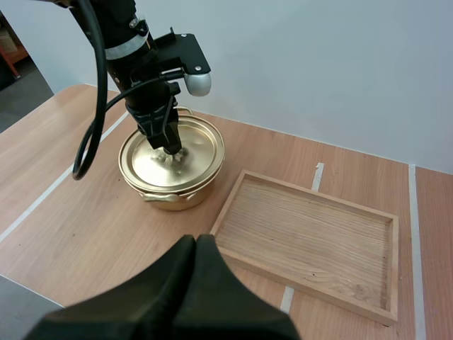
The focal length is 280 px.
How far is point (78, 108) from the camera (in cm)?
66.1
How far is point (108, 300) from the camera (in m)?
0.059
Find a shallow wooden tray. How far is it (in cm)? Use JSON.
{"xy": [329, 247], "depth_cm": 41.2}
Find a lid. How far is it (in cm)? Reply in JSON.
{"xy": [151, 170], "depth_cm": 43.1}
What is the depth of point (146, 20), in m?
0.515
